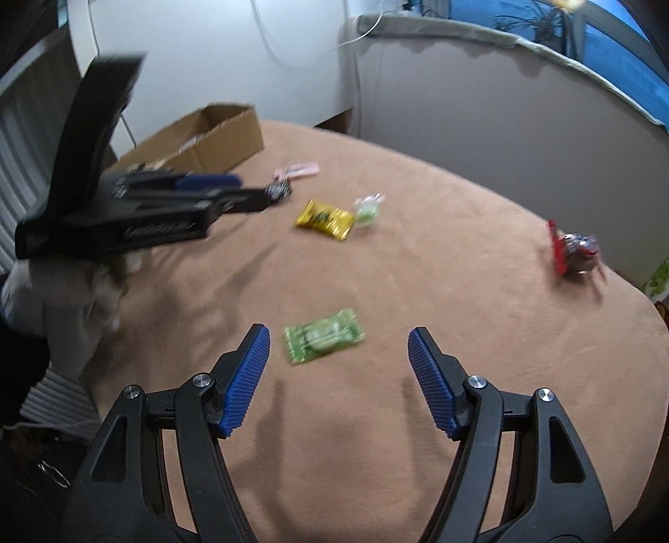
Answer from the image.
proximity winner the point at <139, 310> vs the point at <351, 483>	The point at <351, 483>.
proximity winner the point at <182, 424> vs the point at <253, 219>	The point at <182, 424>.
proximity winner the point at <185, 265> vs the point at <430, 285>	The point at <430, 285>.
